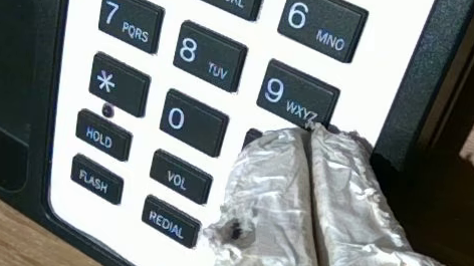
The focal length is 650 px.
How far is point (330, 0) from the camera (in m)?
0.116
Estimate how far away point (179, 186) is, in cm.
14.3
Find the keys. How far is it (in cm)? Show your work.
Pixel: (206, 41)
Opposite edges: (177, 42), (241, 70)
Size in pixels = sqrt((241 - 177)^2 + (70 - 42)^2) = 70 px
Actual size: about 1.5 cm
Distance = focal length * actual size / size in pixels = 650 * 1.5 / 70 = 13.9 cm
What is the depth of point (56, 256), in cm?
20.7
